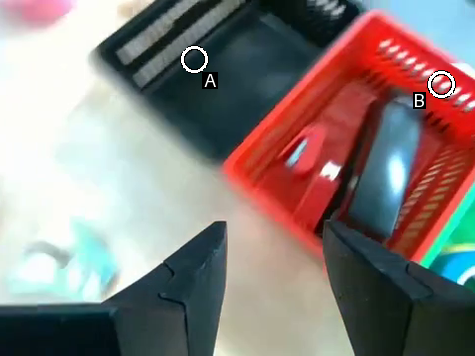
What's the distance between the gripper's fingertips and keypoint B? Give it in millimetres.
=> That's about 175 millimeters.
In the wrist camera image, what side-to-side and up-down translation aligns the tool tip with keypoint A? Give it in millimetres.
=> Move the gripper 55 millimeters left and 54 millimeters up.
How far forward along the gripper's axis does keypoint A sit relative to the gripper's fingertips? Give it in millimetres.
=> About 183 millimeters, forward only.
